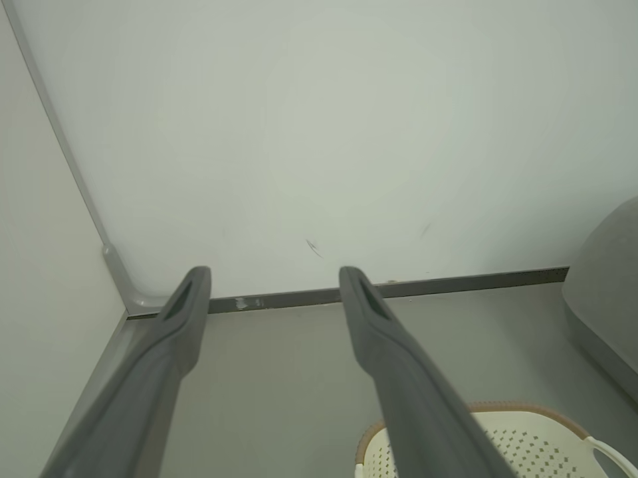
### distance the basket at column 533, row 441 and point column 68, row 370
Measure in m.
They're about 0.81 meters apart.

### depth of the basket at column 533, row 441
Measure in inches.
18 inches.

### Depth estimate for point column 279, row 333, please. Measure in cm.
The camera is 81 centimeters from point column 279, row 333.

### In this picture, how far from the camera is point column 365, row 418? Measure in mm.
613 millimeters from the camera.

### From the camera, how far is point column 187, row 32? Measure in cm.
Estimated at 58 centimeters.

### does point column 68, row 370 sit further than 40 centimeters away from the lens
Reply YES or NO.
YES.

